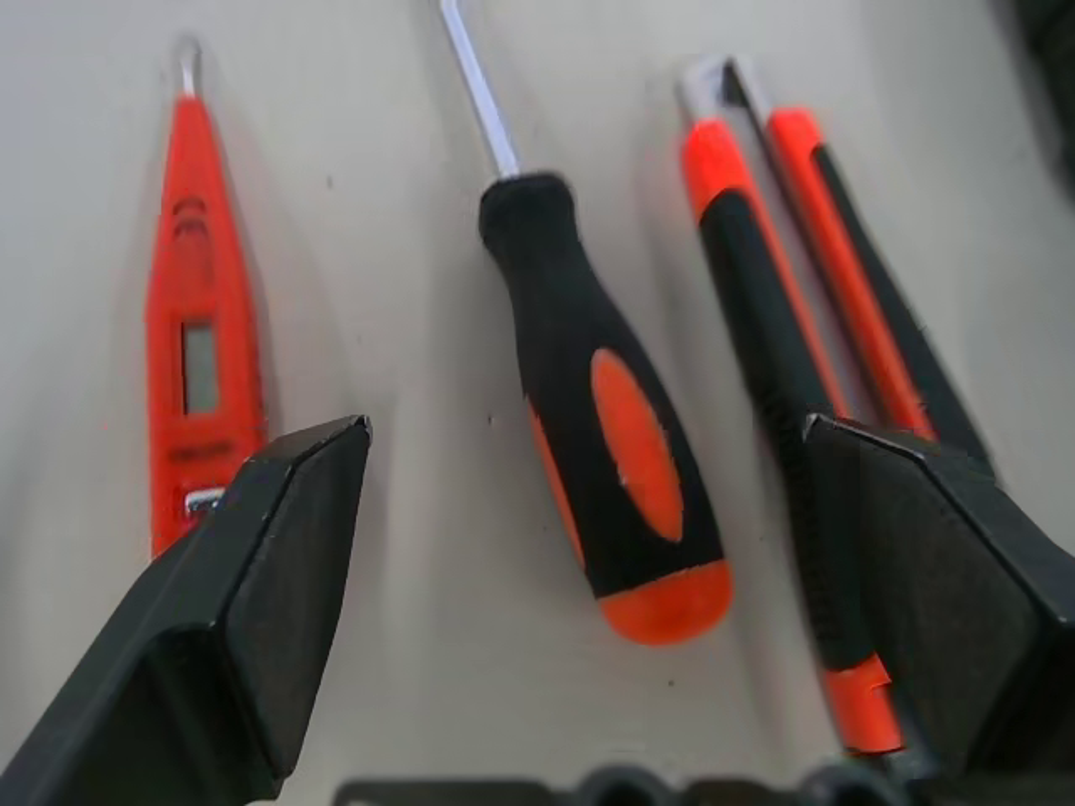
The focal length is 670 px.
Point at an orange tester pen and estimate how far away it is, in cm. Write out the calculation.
Pixel: (194, 360)
Edges: (148, 298), (248, 295)
Apparent span = sqrt((248 - 148)^2 + (298 - 295)^2) = 100 px
Actual span: about 1.8 cm
Distance from the camera = focal length * actual span / apparent span = 670 * 1.8 / 100 = 12.1 cm
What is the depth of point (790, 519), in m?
0.123
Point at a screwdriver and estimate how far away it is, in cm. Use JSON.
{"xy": [605, 455], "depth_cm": 10.8}
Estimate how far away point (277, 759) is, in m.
0.067
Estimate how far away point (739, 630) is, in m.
0.118
